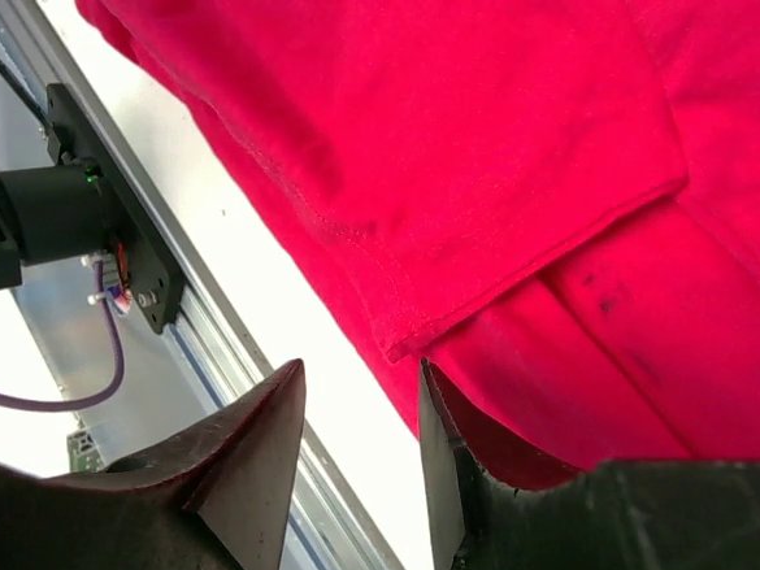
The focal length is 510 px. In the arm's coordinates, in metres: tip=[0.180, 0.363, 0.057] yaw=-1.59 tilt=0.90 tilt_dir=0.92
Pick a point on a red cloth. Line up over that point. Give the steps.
Red cloth: pixel (525, 194)
Where the gripper would land: (430, 339)
Error right in the image ~ 0.025 m
Error up in the image ~ 0.049 m
Image right, in the arm's axes = (cos(yaw), sin(yaw)) = (cos(-1.59), sin(-1.59)) = (-0.019, -1.000)
Image up, in the arm's axes = (-sin(yaw), cos(yaw)) = (1.000, -0.019)
Move = error right * image right + error up * image up = 0.025 * (-0.019, -1.000) + 0.049 * (1.000, -0.019) = (0.049, -0.026) m
Goal = tip + move = (0.180, 0.363) + (0.049, -0.026) = (0.229, 0.337) m
Length of the move = sqrt(0.049**2 + (-0.026)**2) = 0.055 m
Lined up already (within 0.02 m)? 0.055 >= 0.02, so no
